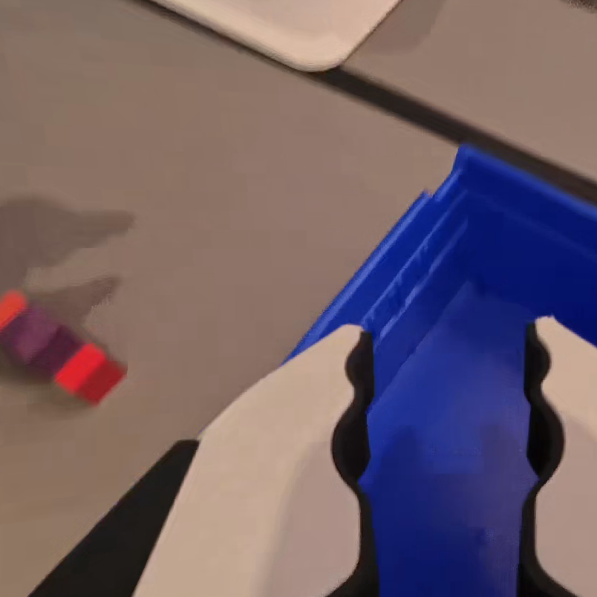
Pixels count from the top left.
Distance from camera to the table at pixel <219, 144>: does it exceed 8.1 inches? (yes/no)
Yes
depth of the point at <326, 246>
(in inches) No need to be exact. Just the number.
16
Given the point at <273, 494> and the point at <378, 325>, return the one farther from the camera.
point at <378, 325>
